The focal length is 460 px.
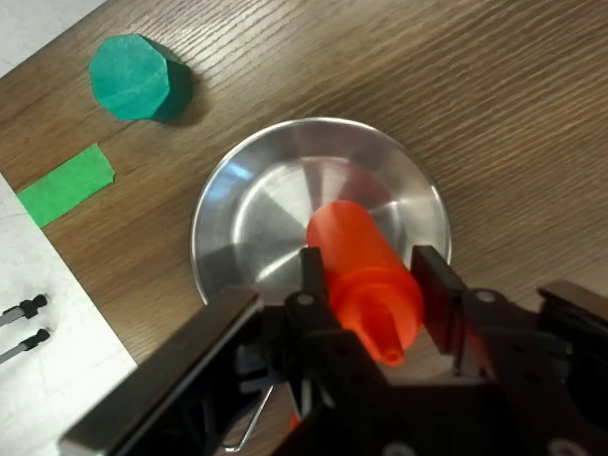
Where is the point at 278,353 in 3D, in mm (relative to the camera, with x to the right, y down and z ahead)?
(-6, 28, 102)

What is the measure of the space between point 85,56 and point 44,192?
0.275ft

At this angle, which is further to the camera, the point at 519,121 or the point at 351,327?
the point at 519,121

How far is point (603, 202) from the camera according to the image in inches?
10.52

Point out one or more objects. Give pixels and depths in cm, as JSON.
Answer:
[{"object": "round silver metal pan", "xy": [265, 216], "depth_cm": 26.9}, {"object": "orange-red bottle", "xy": [362, 273], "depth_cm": 14.6}]

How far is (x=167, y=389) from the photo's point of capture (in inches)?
3.51

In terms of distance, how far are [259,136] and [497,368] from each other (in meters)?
0.176

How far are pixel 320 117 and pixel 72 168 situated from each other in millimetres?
148

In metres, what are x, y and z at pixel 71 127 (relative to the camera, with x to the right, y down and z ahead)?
(-0.134, -0.058, 0.266)

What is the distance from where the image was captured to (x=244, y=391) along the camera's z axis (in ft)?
0.310

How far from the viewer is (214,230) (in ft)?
0.855

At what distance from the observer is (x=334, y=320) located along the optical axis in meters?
0.117

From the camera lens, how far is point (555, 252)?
27.4cm

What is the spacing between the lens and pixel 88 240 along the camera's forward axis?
0.280 meters

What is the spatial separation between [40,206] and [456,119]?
0.248 metres

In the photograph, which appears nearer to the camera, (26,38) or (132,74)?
(132,74)

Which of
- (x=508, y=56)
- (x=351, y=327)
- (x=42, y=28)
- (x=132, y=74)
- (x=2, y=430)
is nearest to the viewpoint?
(x=351, y=327)

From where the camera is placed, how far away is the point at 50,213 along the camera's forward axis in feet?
0.909
